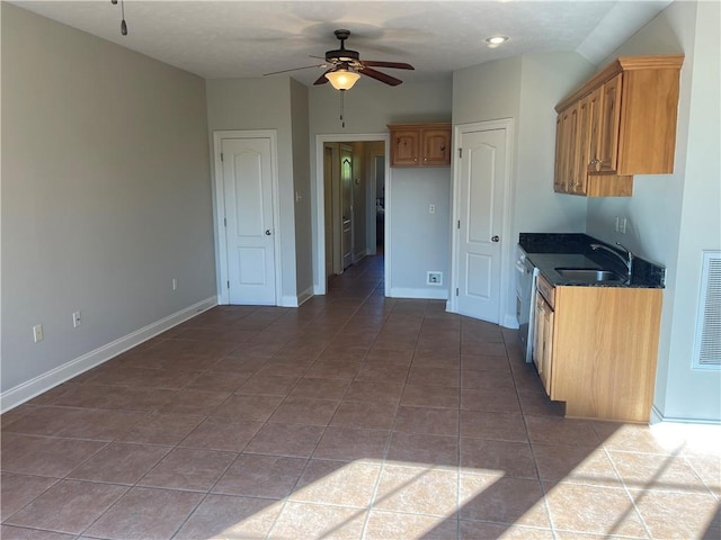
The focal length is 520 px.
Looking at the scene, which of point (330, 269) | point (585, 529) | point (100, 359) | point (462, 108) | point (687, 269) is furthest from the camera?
point (330, 269)

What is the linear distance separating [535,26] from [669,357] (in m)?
2.66

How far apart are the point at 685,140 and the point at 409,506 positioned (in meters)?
2.46

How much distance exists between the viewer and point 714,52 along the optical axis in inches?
109

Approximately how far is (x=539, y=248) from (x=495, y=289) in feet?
2.23

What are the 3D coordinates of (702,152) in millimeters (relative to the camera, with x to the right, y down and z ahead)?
(1873, -645, 2830)

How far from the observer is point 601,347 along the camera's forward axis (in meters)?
3.20

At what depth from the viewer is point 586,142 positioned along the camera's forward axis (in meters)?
3.70

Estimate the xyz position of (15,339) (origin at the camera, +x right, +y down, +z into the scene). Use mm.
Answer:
(-2348, 471, 3514)

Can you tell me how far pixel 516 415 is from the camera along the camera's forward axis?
11.0 ft

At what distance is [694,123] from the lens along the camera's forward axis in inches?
111

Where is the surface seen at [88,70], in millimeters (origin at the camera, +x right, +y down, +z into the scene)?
(-2189, -1609, 4156)

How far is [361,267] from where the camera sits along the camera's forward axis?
9.27 metres

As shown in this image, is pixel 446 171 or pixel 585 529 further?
pixel 446 171

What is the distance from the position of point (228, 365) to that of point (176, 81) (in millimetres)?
3108

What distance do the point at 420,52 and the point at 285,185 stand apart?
2.21 meters

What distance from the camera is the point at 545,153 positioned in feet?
16.5

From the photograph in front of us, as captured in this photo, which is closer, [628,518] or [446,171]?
[628,518]

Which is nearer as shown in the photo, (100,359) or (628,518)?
(628,518)

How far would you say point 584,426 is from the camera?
3.19 m

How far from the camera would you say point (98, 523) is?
7.59 ft

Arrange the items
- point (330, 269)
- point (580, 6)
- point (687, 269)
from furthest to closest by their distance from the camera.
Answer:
1. point (330, 269)
2. point (580, 6)
3. point (687, 269)

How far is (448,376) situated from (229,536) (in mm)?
2242
